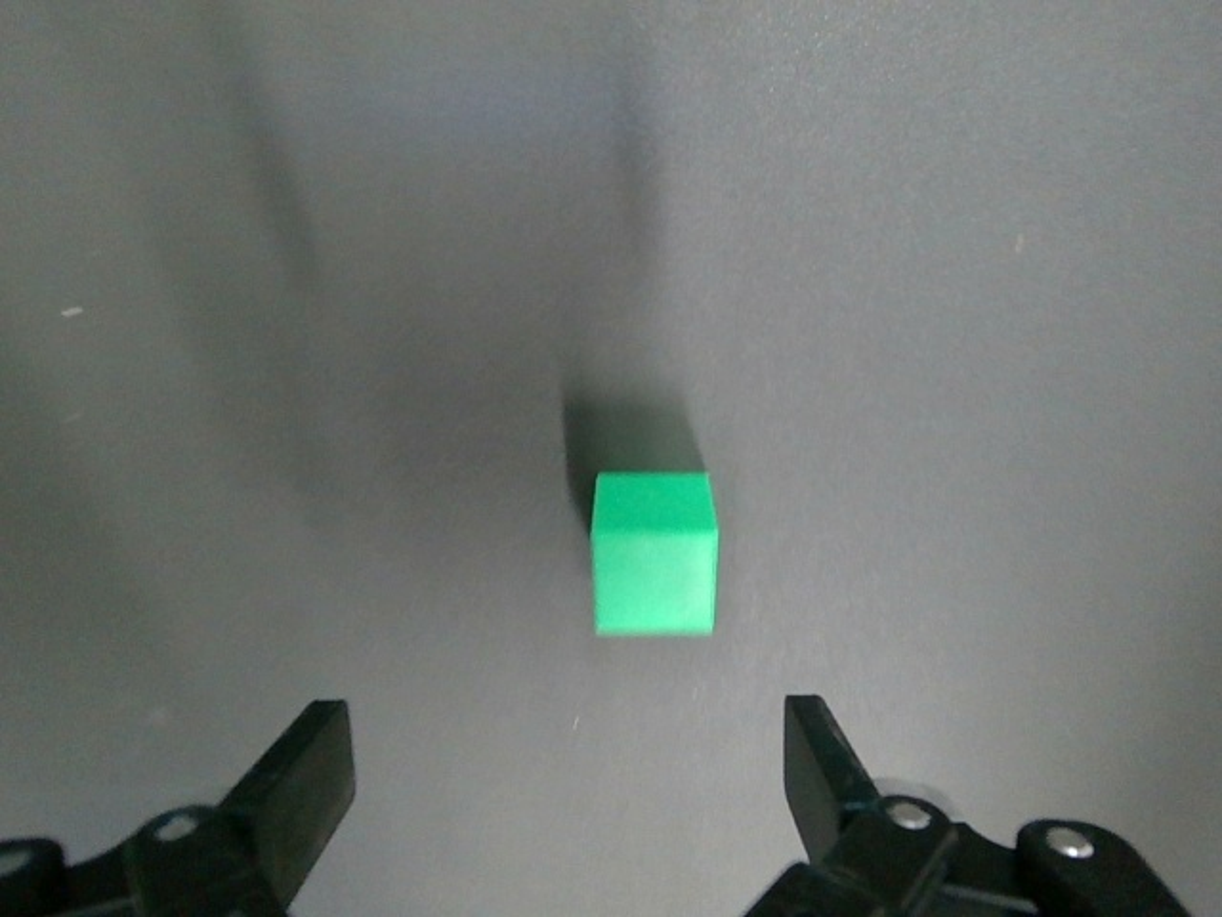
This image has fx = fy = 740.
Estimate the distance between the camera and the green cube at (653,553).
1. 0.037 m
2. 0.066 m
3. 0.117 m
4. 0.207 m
4.

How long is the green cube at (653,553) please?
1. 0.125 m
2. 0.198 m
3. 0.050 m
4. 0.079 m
3.

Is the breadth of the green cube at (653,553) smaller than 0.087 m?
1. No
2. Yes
2.

